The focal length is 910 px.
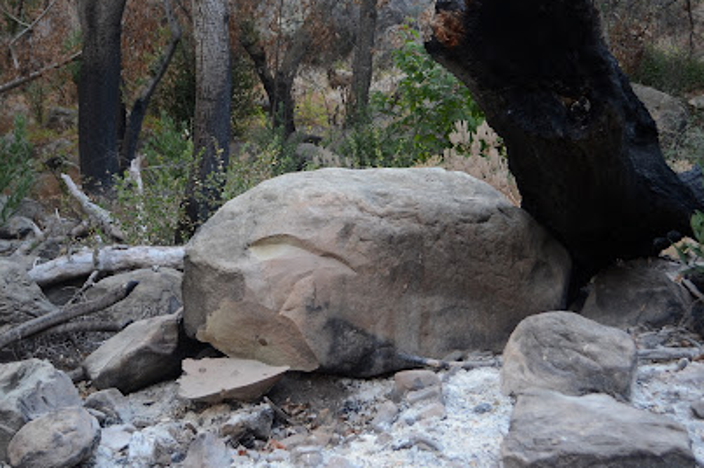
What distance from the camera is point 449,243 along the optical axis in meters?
4.10

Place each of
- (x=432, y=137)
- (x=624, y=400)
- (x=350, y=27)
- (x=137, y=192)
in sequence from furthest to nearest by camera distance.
(x=350, y=27) > (x=432, y=137) > (x=137, y=192) > (x=624, y=400)

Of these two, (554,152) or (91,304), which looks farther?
(91,304)

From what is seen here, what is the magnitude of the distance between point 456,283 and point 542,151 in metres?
0.73

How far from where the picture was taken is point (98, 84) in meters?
9.60

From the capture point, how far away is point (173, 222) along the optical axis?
692cm

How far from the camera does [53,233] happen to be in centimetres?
763

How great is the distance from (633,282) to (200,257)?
6.57 feet

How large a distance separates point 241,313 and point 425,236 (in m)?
0.88

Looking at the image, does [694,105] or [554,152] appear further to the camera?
[694,105]

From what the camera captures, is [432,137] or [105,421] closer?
[105,421]

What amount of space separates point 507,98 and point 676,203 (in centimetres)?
98

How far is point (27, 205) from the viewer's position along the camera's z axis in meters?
9.77

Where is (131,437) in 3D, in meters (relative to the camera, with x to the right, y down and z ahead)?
(-0.84, 0.77, 3.55)

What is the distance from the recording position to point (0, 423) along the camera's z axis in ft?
11.3

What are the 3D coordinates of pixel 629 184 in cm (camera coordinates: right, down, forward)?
(119, -21, 384)

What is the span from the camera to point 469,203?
14.0ft

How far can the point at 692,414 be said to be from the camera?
3049mm

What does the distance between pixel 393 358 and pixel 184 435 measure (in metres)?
0.92

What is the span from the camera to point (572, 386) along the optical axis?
3189mm

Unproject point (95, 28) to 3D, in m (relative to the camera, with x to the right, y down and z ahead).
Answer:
(-2.67, -2.14, 9.52)

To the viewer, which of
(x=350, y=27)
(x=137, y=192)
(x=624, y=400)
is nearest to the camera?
(x=624, y=400)

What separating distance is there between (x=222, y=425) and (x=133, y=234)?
3668 millimetres
